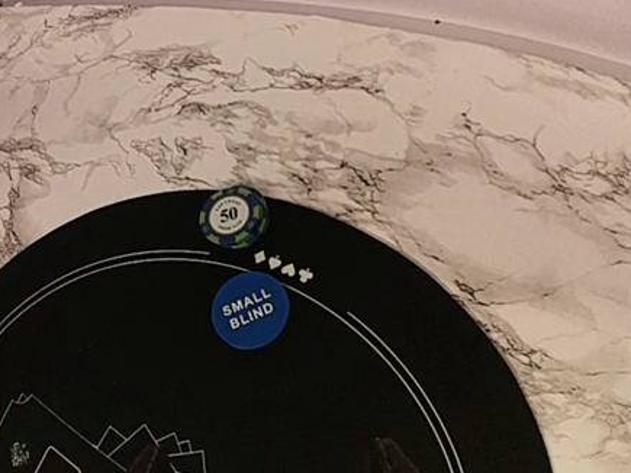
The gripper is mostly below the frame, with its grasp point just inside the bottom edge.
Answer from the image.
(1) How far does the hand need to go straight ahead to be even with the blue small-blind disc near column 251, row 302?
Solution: Approximately 185 mm.
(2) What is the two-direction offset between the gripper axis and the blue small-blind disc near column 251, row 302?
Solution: Left by 7 mm / down by 90 mm.
